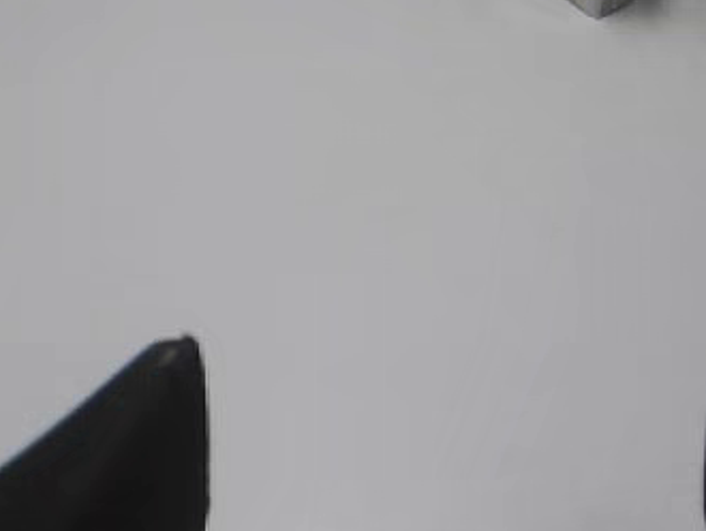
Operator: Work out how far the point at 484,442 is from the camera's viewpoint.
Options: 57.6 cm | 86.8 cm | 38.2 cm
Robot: 38.2 cm
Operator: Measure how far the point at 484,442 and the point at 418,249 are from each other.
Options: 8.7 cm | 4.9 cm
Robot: 8.7 cm
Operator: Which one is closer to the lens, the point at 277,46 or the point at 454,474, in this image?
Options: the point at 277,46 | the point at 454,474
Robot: the point at 454,474
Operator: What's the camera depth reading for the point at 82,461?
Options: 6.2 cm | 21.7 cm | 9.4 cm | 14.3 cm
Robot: 9.4 cm
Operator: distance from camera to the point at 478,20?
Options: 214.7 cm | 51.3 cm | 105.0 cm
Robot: 51.3 cm
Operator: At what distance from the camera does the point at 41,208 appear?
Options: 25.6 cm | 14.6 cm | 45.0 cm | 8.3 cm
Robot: 45.0 cm
